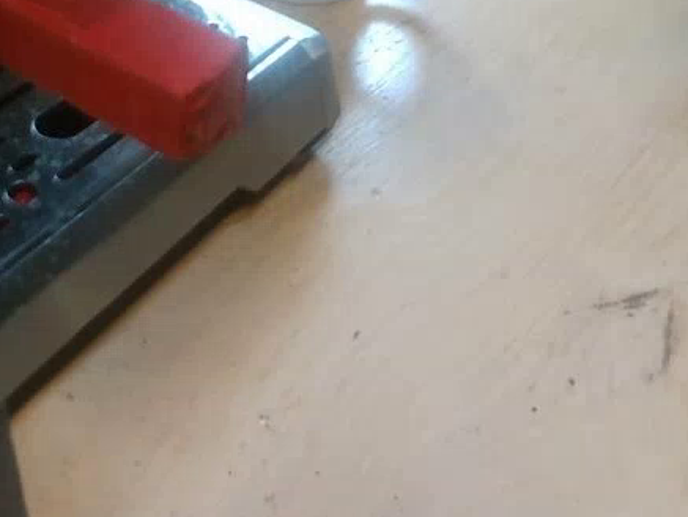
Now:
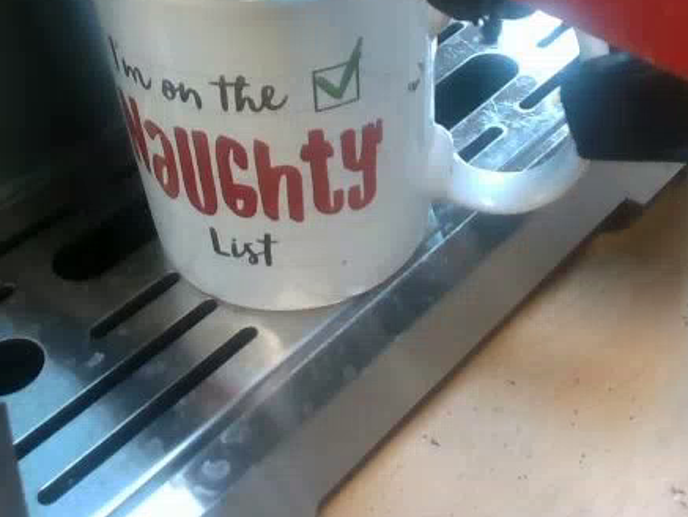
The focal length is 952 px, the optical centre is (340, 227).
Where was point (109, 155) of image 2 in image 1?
out of view
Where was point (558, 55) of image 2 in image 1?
hidden
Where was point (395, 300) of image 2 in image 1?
[22, 280]
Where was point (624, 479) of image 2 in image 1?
[226, 413]
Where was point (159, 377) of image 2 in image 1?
out of view
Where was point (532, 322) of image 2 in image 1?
[166, 292]
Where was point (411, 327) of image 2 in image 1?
[36, 301]
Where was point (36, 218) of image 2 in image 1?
out of view
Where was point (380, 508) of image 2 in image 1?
[20, 456]
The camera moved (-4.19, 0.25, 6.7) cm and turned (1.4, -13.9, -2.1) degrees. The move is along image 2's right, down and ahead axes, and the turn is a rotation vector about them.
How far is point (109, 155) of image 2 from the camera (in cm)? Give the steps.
Match in image 1: out of view, so can't triangulate
Estimated depth ≈ 30.3 cm
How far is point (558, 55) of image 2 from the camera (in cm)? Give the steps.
Match in image 1: hidden, so can't triangulate
Estimated depth ≈ 33.7 cm
